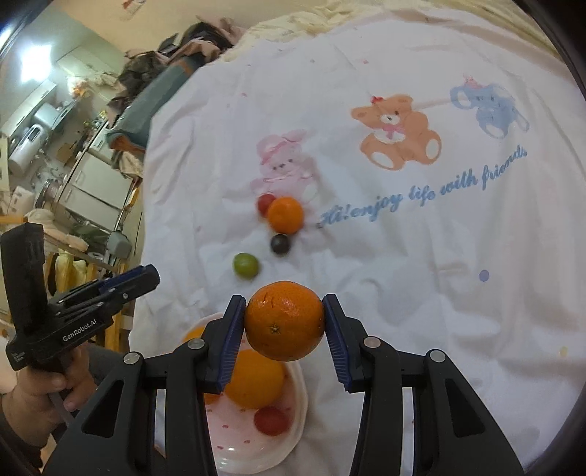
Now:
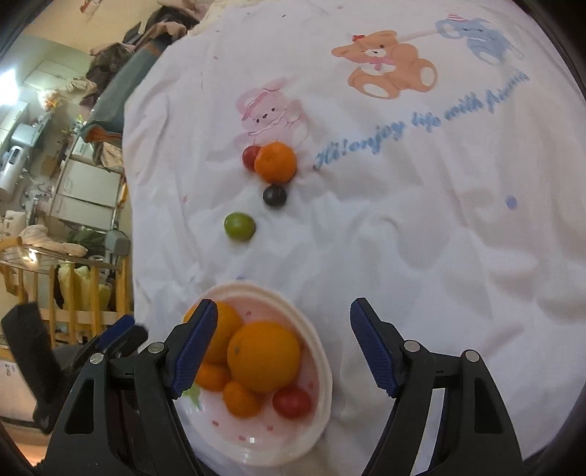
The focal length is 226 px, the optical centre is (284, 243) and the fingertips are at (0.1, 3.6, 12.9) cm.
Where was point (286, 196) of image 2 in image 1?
[290, 246]
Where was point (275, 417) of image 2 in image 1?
[253, 432]
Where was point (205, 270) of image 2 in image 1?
[210, 298]
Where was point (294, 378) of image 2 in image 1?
[275, 401]
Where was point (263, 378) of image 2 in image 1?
[250, 396]
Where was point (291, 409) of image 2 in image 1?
[268, 427]
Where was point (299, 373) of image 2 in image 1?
[280, 397]
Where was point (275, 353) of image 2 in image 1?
[262, 378]
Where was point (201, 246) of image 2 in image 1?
[208, 276]
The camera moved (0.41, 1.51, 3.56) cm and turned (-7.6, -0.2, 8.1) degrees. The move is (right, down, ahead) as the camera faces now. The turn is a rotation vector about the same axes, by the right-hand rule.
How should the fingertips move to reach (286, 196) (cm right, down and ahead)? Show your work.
Match in image 1: (290, 246)
Lens distortion: small
Without the rotation = (290, 246) rotated by (7.6, 0.2, -8.1) degrees = (289, 215)
Shift in y = 215 − 196 = 19 px
Pixels from centre = 215 − 243 = -28 px
Depth = (focal length × move down − pixels from centre × move ahead) ÷ shift = (226 × 1.51 − (-28) × 3.56) ÷ 19 = (341.26 − (-99.68)) ÷ 19 = 440.94 ÷ 19 = 23.2 cm
Right of the camera = (x − centre x) × depth ÷ focal length = (286 − 284) × 23.2 ÷ 226 = 0.2 cm
Down from the camera = (y − centre y) × depth ÷ focal length = (196 − 243) × 23.2 ÷ 226 = -4.8 cm
From the fingertips = (right, down, depth) − fingertips = (0.2, -4.8, 23.2) − (0.1, 3.6, 12.9) = (0.1, -8.4, 10.3) cm
Between the fingers? no
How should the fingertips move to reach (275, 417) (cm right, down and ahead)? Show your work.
Match in image 1: (253, 432)
Lens distortion: too large to triangulate
Depth ≈ 17.3 cm
Right of the camera ≈ -0.9 cm
Down from the camera ≈ 17.1 cm
From the fingertips = (right, down, depth) − fingertips = (-0.9, 17.1, 17.3) − (0.1, 3.6, 12.9) = (-1.0, 13.5, 4.4) cm
Between the fingers? no
